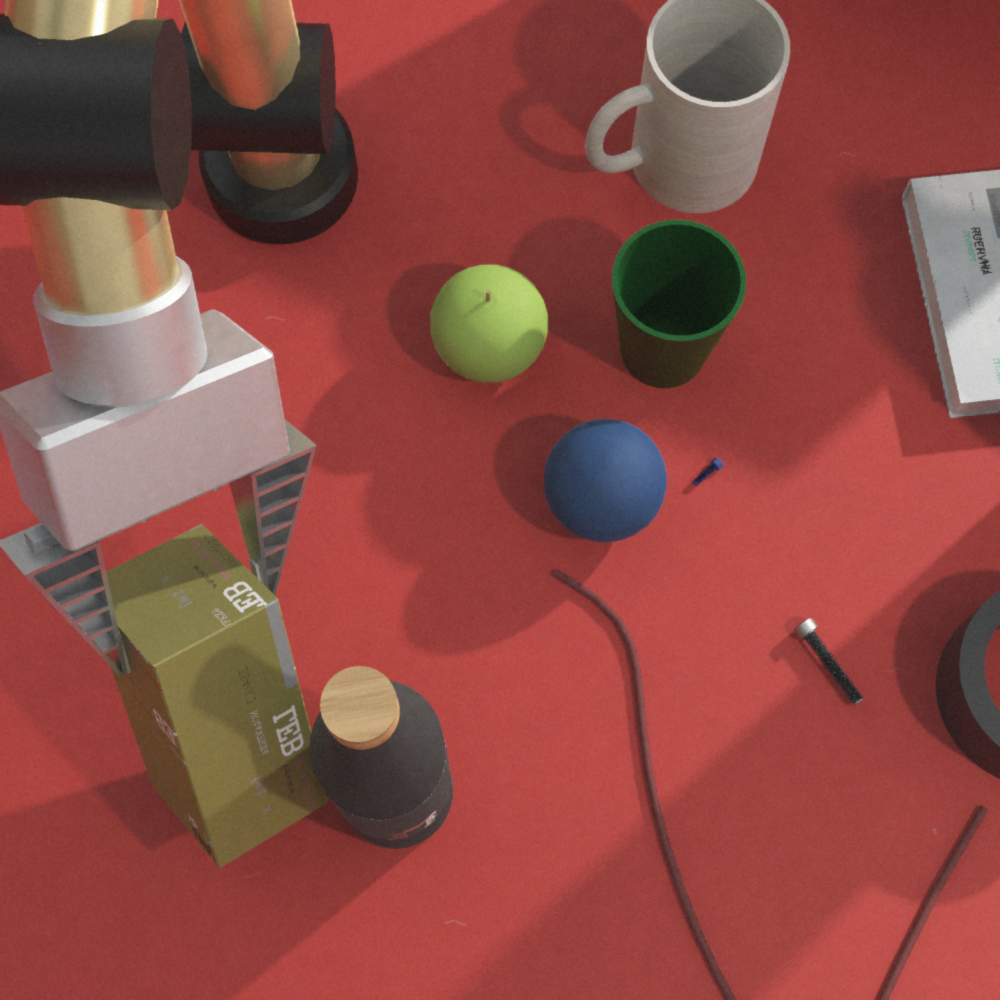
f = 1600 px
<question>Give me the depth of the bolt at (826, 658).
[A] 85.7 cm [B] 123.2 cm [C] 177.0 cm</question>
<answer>[A] 85.7 cm</answer>
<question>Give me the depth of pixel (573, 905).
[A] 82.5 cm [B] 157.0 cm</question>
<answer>[A] 82.5 cm</answer>
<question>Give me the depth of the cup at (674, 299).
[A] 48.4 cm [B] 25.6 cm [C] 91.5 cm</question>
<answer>[C] 91.5 cm</answer>
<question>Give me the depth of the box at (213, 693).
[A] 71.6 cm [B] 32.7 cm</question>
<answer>[A] 71.6 cm</answer>
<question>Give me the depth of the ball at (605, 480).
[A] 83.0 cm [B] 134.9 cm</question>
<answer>[A] 83.0 cm</answer>
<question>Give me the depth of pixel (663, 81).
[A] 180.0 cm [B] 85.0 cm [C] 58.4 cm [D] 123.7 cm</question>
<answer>[B] 85.0 cm</answer>
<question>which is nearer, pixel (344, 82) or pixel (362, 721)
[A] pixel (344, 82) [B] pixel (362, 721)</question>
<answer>[B] pixel (362, 721)</answer>
